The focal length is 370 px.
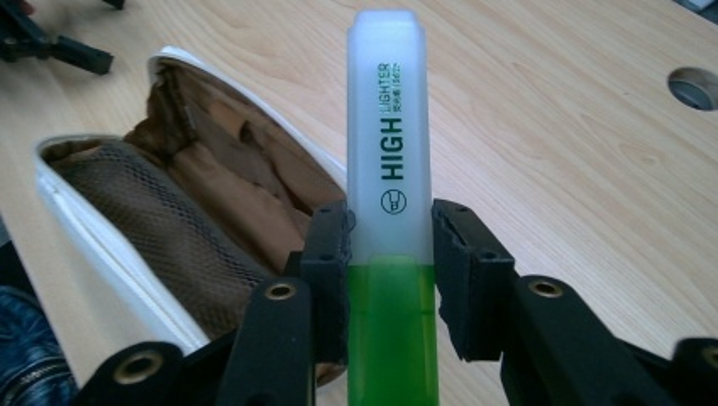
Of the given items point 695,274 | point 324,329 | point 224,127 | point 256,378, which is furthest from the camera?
point 695,274

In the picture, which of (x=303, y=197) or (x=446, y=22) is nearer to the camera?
(x=303, y=197)

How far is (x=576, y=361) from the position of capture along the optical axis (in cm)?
5.1

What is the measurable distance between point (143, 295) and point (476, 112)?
0.275 meters

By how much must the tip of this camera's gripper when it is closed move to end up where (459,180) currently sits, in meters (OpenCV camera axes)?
(0.070, -0.024, 0.174)

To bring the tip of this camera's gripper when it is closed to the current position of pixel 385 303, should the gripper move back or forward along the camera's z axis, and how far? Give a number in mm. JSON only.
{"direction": "back", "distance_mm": 26}

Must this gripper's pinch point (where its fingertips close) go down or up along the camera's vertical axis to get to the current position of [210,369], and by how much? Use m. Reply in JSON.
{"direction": "down", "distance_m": 0.021}

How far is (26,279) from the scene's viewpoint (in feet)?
1.071

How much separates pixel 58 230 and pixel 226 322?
0.190 meters

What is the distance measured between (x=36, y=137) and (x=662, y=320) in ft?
1.644

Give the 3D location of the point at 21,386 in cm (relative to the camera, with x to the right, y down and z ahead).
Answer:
(-22.0, 12.0, 23.9)

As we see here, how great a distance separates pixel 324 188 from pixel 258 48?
22.3 centimetres

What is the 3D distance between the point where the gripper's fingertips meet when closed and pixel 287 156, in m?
0.109

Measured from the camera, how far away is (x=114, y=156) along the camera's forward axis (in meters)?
0.227

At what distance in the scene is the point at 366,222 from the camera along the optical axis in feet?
0.312

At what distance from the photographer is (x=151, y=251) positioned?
202 mm

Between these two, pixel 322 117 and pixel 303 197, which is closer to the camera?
pixel 303 197

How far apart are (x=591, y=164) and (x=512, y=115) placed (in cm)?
7.3

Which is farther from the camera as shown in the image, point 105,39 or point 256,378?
point 105,39

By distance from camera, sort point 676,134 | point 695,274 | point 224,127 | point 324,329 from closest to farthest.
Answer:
1. point 324,329
2. point 224,127
3. point 695,274
4. point 676,134

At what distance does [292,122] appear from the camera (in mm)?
313

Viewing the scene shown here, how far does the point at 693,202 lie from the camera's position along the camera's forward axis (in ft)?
0.902

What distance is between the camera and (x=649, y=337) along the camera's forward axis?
23.6cm

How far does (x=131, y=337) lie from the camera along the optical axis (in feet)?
0.797

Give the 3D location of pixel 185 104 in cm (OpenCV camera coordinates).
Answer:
(-12.2, -6.9, 25.8)

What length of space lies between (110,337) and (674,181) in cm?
42.5

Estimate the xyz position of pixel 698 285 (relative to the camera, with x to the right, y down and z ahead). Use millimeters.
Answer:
(232, 56, 250)
